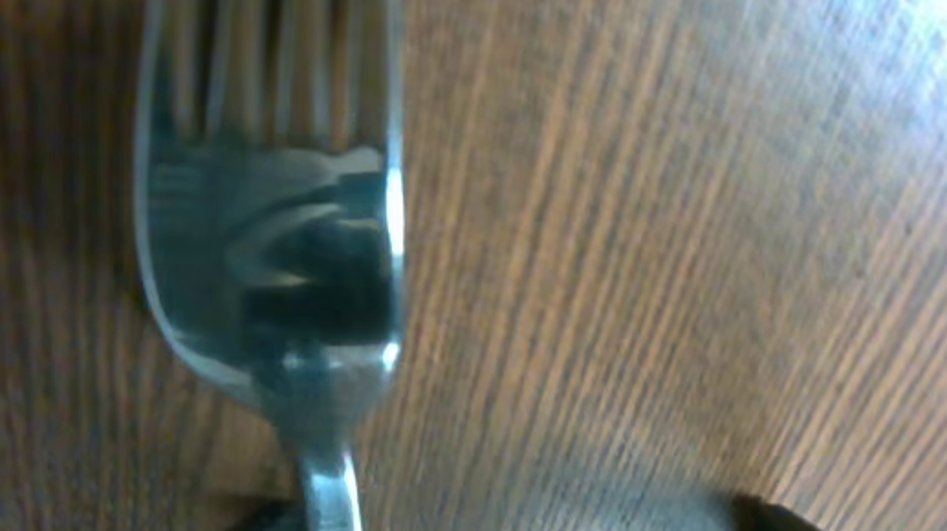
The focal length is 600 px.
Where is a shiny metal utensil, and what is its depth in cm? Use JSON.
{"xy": [270, 114], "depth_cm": 6.4}
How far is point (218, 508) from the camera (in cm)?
9.5
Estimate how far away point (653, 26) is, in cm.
6.7
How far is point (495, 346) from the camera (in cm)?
8.3
